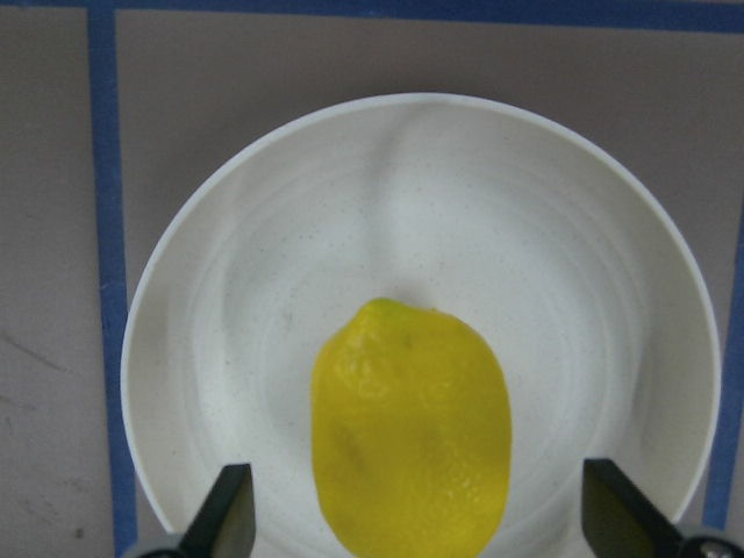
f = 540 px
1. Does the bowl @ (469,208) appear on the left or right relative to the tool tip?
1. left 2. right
2
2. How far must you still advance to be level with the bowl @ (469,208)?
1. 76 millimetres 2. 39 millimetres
2
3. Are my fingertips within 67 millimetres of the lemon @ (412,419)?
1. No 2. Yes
2
